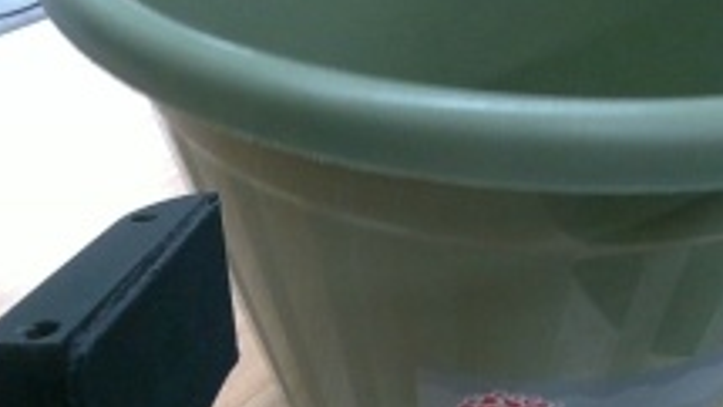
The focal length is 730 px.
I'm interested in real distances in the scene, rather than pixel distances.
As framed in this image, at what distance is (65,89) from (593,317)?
43.9 centimetres

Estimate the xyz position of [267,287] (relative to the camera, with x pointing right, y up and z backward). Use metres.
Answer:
(-0.020, -0.019, -0.166)

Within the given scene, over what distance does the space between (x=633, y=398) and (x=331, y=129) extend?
96 mm

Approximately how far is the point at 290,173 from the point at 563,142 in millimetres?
51

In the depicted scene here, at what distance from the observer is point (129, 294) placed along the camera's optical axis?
0.08 meters

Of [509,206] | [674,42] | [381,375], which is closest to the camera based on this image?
[509,206]

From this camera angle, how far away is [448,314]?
13.5 cm

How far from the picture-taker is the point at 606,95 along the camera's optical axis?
277mm

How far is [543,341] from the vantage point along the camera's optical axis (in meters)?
0.14

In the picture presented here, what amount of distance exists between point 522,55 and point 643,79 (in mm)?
48

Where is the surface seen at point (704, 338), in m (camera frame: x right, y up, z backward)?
(0.070, -0.027, -0.139)

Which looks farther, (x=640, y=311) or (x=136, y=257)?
(x=640, y=311)

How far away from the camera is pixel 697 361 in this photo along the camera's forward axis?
0.481ft

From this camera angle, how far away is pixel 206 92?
0.11 metres

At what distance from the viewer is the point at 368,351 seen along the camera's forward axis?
15.7 cm

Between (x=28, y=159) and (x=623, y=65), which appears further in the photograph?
(x=28, y=159)

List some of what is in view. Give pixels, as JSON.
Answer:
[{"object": "bucket", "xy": [549, 193]}]

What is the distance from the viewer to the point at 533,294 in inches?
4.95
